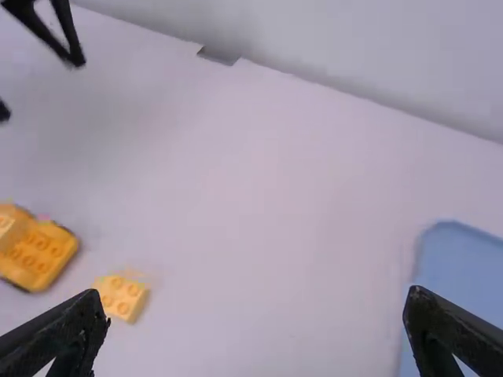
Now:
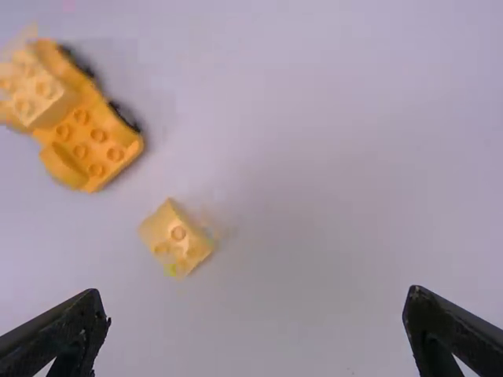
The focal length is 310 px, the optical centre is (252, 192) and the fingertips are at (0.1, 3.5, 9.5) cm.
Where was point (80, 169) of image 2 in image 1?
[30, 271]
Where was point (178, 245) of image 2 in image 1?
[119, 291]
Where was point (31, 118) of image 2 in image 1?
out of view
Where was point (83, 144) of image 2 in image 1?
[30, 255]
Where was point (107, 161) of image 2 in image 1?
[50, 259]
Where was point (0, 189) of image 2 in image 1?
out of view
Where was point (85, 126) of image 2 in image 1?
[31, 244]
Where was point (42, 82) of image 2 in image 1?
[0, 218]
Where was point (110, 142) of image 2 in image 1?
[51, 245]
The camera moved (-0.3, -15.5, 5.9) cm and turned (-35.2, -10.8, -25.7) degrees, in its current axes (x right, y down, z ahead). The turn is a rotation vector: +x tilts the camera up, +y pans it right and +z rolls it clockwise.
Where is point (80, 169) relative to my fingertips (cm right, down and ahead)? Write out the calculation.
Same point in image 1: (30, 271)
Lens distortion: small
Corrected for the turn = (30, 271) rotated by (35.2, 10.8, 25.7) degrees = (118, -15)
Shift in y = -15 - 169 = -184 px
Pixels from centre = -15 - 192 = -207 px
Depth = (focal length * move down - pixels from centre * move ahead) / shift = (310 * (-15.5) - (-207) * 5.9) / (-184) = (-4805 - (-1221.3)) / (-184) = -3583.7 / (-184) = 19.5 cm
Right of the camera ≈ -11.0 cm
Down from the camera ≈ -1.5 cm
Offset = (right, down, depth) - fingertips = (-11.0, -1.5, 19.5) - (0.1, 3.5, 9.5) = (-11.1, -5.0, 10.0) cm
Between the fingers? no
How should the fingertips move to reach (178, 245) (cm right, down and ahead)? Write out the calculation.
Same point in image 1: (119, 291)
Lens distortion: small
Corrected for the turn = (119, 291) rotated by (35.2, 10.8, 25.7) degrees = (193, 45)
Shift in y = 45 - 245 = -200 px
Pixels from centre = 45 - 192 = -147 px
Depth = (focal length * move down - pixels from centre * move ahead) / shift = (310 * (-15.5) - (-147) * 5.9) / (-200) = (-4805 - (-867.3)) / (-200) = -3937.7 / (-200) = 19.7 cm
Right of the camera = (x - centre x) * depth / focal length = (178 - 252) * 19.7 / 310 = -4.7 cm
Down from the camera = (y - centre y) * depth / focal length = (245 - 192) * 19.7 / 310 = 3.4 cm
Offset = (right, down, depth) - fingertips = (-4.7, 3.4, 19.7) - (0.1, 3.5, 9.5) = (-4.8, -0.1, 10.2) cm
Between the fingers? no
